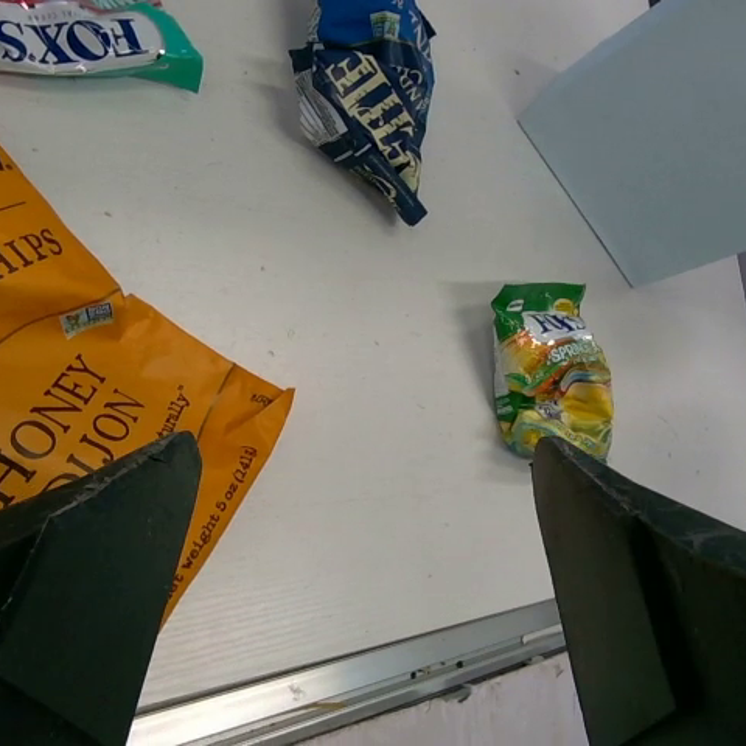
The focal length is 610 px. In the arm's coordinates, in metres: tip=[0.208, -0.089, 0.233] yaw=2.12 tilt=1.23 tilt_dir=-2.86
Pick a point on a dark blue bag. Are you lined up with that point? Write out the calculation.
Dark blue bag: pixel (362, 94)
Going straight down, the gripper lands at: (131, 496)
Error right in the image ≈ 0.104 m
Error up in the image ≈ 0.264 m
Image right, in the arm's axes = (cos(yaw), sin(yaw)) = (cos(2.12), sin(2.12)) = (-0.522, 0.853)
Image up, in the arm's axes = (-sin(yaw), cos(yaw)) = (-0.853, -0.522)
Move = error right * image right + error up * image up = 0.104 * (-0.522, 0.853) + 0.264 * (-0.853, -0.522) = (-0.279, -0.049) m
Goal = tip + move = (0.208, -0.089) + (-0.279, -0.049) = (-0.071, -0.138) m
Distance to move = sqrt((-0.279)^2 + (-0.049)^2) = 0.283 m
Lined up (within 0.02 m)? 0.283 >= 0.02, so no
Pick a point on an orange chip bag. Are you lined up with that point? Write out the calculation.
Orange chip bag: pixel (39, 389)
Going straight down, the gripper lands at: (131, 496)
Error right in the image ≈ -0.055 m
Error up in the image ≈ 0.042 m
Image right, in the arm's axes = (cos(yaw), sin(yaw)) = (cos(2.12), sin(2.12)) = (-0.522, 0.853)
Image up, in the arm's axes = (-sin(yaw), cos(yaw)) = (-0.853, -0.522)
Move = error right * image right + error up * image up = -0.055 * (-0.522, 0.853) + 0.042 * (-0.853, -0.522) = (-0.007, -0.069) m
Goal = tip + move = (0.208, -0.089) + (-0.007, -0.069) = (0.201, -0.158) m
Distance to move = sqrt((-0.007)^2 + (-0.069)^2) = 0.069 m
Lined up (within 0.02 m)? 0.069 >= 0.02, so no
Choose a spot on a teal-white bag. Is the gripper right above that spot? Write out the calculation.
Teal-white bag: pixel (62, 34)
Going straight down, the gripper lands at: (131, 496)
Error right in the image ≈ -0.069 m
Error up in the image ≈ 0.234 m
Image right, in the arm's axes = (cos(yaw), sin(yaw)) = (cos(2.12), sin(2.12)) = (-0.522, 0.853)
Image up, in the arm's axes = (-sin(yaw), cos(yaw)) = (-0.853, -0.522)
Move = error right * image right + error up * image up = -0.069 * (-0.522, 0.853) + 0.234 * (-0.853, -0.522) = (-0.164, -0.181) m
Goal = tip + move = (0.208, -0.089) + (-0.164, -0.181) = (0.044, -0.270) m
Distance to move = sqrt((-0.164)^2 + (-0.181)^2) = 0.244 m
Lined up (within 0.02 m)? 0.244 >= 0.02, so no
